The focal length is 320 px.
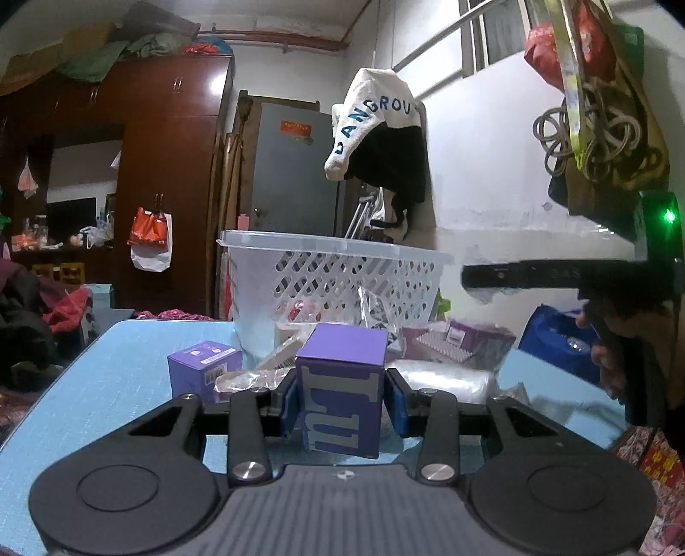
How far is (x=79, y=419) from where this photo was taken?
0.161m

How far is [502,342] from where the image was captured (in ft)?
0.825

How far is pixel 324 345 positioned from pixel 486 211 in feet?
3.517

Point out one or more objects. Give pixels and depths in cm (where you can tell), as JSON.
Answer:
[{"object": "clear bag", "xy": [445, 381]}, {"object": "purple box", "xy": [341, 394], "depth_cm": 12.7}, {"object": "blue table", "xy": [99, 385], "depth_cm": 21.0}, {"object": "wrapped pale box", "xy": [253, 379]}]

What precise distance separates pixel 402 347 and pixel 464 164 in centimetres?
110.7

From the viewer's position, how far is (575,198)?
47.4cm

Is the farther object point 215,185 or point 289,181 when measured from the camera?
point 289,181

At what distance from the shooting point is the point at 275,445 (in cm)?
19.2

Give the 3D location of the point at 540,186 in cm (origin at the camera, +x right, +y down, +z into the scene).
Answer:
(58.8, -35.0, 76.9)

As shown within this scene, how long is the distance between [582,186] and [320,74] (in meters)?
3.009

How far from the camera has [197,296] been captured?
87.38 inches

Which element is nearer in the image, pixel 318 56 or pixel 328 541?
pixel 328 541

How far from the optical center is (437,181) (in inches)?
50.44

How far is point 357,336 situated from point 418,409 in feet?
0.163

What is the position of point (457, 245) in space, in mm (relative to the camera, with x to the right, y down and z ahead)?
(448, -229, 1177)

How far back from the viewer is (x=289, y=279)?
309 mm

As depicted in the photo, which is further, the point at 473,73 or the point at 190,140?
the point at 190,140

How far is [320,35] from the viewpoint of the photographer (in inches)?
90.60
